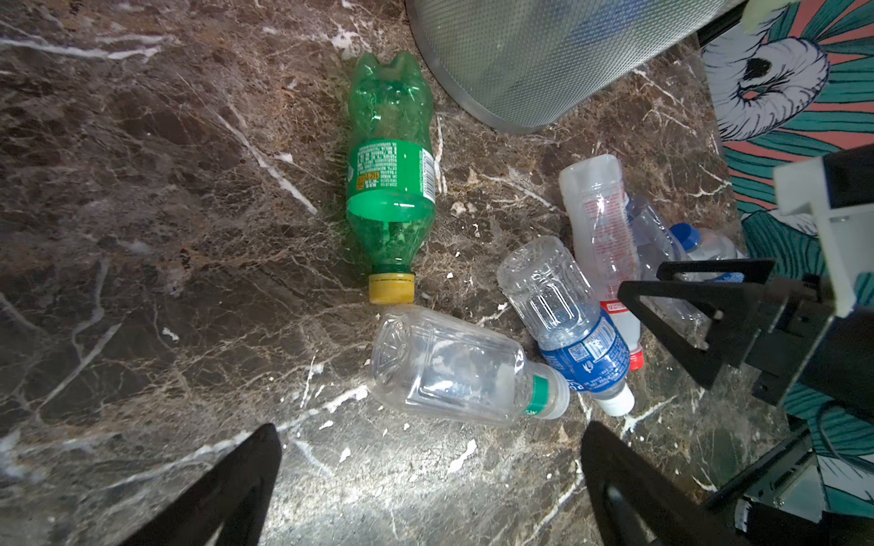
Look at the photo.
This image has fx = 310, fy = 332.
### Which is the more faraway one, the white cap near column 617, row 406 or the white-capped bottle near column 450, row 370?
The white cap

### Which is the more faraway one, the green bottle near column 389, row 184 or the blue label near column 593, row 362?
The blue label

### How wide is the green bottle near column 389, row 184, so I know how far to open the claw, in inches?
2.2 in

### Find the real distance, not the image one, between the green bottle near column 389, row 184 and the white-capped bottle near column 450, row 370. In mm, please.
110 mm

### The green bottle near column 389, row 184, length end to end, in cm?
15.0 cm

